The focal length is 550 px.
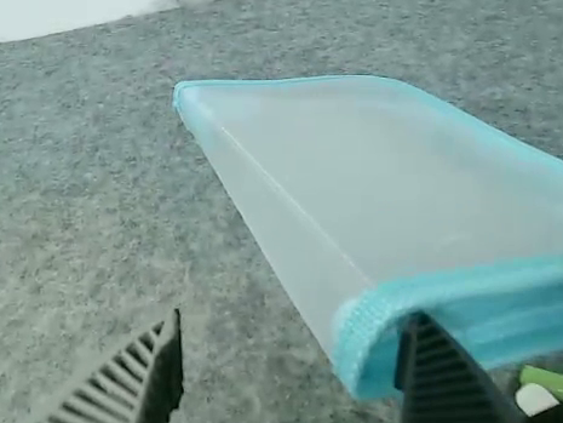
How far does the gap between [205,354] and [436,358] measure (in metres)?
0.141

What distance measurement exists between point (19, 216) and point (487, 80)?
0.279m

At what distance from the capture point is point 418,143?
0.251 meters

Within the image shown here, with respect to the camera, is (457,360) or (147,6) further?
(147,6)

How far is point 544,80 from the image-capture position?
338mm

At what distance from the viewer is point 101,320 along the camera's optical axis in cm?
23.6

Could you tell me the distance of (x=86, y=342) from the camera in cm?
22.9

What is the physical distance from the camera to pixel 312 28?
0.389m

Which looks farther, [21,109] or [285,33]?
[285,33]

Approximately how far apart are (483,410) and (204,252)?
7.40 inches

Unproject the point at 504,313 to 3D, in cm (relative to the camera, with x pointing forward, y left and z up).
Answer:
(13.0, -5.1, -2.4)

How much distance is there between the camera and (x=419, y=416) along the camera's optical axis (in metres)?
0.085

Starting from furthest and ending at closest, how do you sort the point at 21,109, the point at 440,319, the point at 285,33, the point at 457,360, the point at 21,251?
the point at 285,33, the point at 21,109, the point at 21,251, the point at 440,319, the point at 457,360

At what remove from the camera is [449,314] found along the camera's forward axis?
125 millimetres

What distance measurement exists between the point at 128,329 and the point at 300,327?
0.075 meters

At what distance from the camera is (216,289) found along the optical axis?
0.808 ft

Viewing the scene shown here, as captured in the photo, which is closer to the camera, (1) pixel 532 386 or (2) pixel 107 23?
(1) pixel 532 386

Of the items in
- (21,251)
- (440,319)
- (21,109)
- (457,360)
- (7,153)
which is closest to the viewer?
(457,360)

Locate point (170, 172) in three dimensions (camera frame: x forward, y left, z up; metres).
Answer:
(0.299, 0.062, 0.021)

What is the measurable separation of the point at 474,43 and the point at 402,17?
0.175 feet

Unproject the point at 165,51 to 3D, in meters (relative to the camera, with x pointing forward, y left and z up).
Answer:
(0.380, 0.081, 0.111)

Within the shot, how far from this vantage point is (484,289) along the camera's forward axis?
0.408 feet
